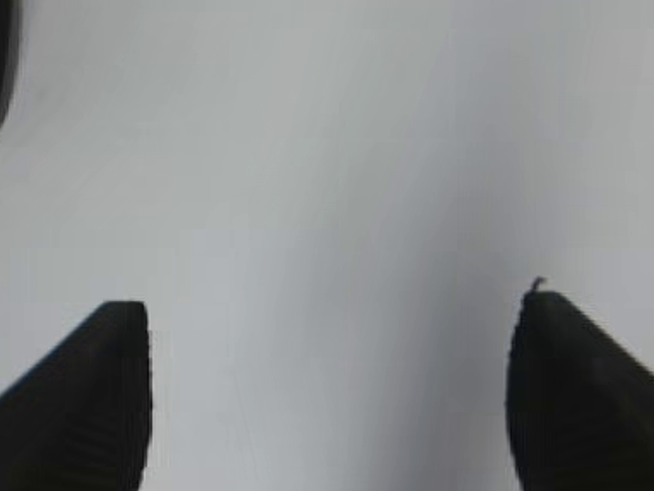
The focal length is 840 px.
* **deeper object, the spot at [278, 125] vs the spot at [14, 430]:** The spot at [278, 125]
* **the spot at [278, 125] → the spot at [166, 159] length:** 5.9 centimetres
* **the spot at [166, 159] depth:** 42.4 centimetres
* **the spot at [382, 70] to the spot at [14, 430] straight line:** 36.5 centimetres
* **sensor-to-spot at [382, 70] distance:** 42.9 centimetres
